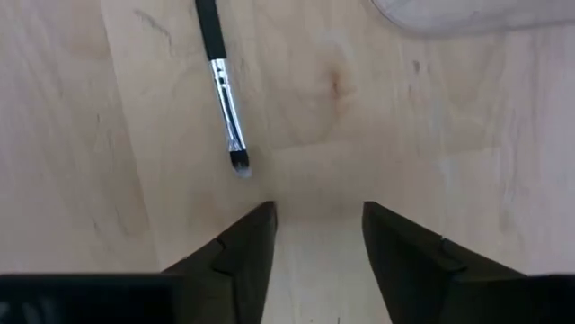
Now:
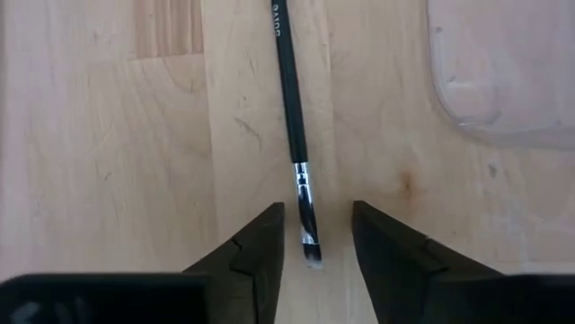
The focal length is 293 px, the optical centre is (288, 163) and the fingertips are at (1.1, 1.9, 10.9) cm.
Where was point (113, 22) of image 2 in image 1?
out of view
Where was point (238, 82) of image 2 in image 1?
out of view
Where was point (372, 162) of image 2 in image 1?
[298, 62]
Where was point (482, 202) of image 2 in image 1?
[407, 100]
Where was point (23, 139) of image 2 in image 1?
out of view
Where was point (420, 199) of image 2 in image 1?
[349, 98]
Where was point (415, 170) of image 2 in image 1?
[343, 69]
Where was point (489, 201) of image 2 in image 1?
[413, 98]
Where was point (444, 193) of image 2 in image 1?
[372, 92]
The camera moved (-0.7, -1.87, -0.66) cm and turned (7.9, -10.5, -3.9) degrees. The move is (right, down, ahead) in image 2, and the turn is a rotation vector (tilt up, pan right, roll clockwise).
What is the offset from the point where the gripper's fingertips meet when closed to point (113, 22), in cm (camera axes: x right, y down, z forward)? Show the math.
Same point in image 1: out of view, so can't triangulate
Depth by eye ≈ 10.6 cm
Right of the camera = (x - centre x) × depth / focal length = (113 - 288) × 10.6 / 293 = -6.3 cm
Down from the camera = (y - centre y) × depth / focal length = (22 - 163) × 10.6 / 293 = -5.1 cm
Offset = (right, down, depth) - fingertips = (-6.3, -5.1, 10.6) - (1.1, 1.9, 10.9) = (-7.4, -7.0, -0.3) cm
Between the fingers? no
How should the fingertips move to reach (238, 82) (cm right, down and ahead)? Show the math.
Same point in image 1: out of view, so can't triangulate
Depth by eye ≈ 10.7 cm
Right of the camera = (x - centre x) × depth / focal length = (238 - 288) × 10.7 / 293 = -1.8 cm
Down from the camera = (y - centre y) × depth / focal length = (82 - 163) × 10.7 / 293 = -3.0 cm
Offset = (right, down, depth) - fingertips = (-1.8, -3.0, 10.7) - (1.1, 1.9, 10.9) = (-2.9, -4.9, -0.2) cm
Between the fingers? no
